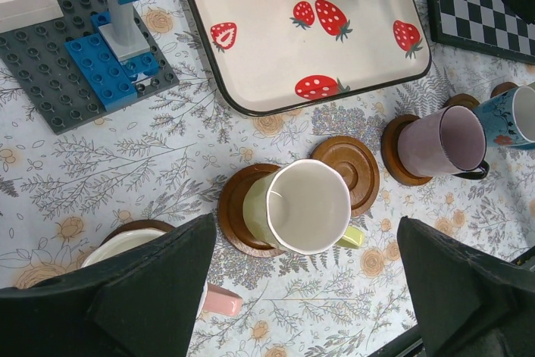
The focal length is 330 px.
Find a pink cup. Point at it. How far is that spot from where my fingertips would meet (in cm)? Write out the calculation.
Where the fingertips would meet: at (306, 226), depth ≈ 14.9 cm
Pink cup: at (427, 139), depth ≈ 42.1 cm
Forward = object depth - fingertip depth = 42.1 - 14.9 = 27.2 cm
Right of the fingertips ≈ 15.2 cm
Down from the fingertips ≈ -7.8 cm
Straight-line distance = √(forward² + right² + down²) = √(27.2² + 15.2² + (-7.8)²) = 32.1 cm
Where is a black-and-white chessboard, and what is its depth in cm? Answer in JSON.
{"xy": [476, 26], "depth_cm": 58.2}
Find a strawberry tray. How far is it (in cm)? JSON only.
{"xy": [299, 53], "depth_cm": 43.1}
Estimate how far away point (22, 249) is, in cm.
28.7
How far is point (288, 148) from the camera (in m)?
0.41
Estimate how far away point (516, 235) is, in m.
0.60
